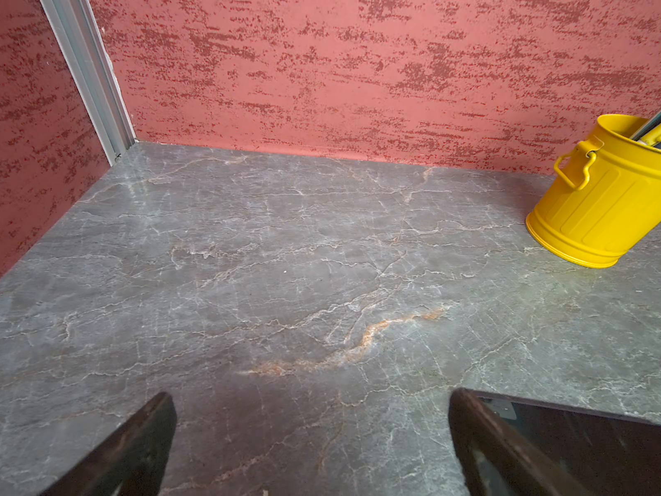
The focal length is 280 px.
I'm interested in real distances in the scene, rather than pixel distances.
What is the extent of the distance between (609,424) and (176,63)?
1.741 feet

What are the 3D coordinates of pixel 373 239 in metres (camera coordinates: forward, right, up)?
(0.302, 0.045, 0.009)

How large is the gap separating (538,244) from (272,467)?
34.0 cm

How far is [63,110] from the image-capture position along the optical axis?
1.028 feet

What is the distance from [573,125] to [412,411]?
461 millimetres

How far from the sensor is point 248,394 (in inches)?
7.14

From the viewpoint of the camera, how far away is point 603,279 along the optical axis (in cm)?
30.3

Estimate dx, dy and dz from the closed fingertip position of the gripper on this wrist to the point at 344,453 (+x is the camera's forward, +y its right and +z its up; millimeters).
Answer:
(72, 14, -65)

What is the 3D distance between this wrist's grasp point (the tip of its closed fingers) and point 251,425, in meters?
0.101

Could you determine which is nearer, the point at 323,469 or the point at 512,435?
the point at 512,435

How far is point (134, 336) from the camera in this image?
196mm

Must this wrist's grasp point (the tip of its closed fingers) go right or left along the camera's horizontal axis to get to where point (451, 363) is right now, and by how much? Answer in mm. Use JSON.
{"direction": "right", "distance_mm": 97}

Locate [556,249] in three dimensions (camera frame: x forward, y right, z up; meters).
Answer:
(0.320, 0.244, -0.001)

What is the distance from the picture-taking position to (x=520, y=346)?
0.235 meters

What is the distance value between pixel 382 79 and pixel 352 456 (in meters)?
0.388

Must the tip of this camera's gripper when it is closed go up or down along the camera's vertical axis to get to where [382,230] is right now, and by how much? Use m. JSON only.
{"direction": "up", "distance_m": 0.069}

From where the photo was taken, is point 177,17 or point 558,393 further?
point 177,17

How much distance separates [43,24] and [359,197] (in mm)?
395

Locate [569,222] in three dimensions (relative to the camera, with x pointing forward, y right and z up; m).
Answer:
(0.302, 0.244, 0.025)

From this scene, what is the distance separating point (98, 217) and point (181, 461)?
0.797 feet

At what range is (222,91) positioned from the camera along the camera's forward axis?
0.375 metres

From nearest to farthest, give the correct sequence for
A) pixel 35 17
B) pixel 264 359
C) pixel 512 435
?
pixel 512 435
pixel 264 359
pixel 35 17

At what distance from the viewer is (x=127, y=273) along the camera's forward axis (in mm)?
231

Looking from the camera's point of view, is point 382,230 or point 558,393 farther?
point 382,230

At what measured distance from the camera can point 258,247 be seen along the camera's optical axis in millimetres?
272

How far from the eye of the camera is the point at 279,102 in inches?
15.23

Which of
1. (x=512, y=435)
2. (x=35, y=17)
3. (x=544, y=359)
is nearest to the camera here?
(x=512, y=435)
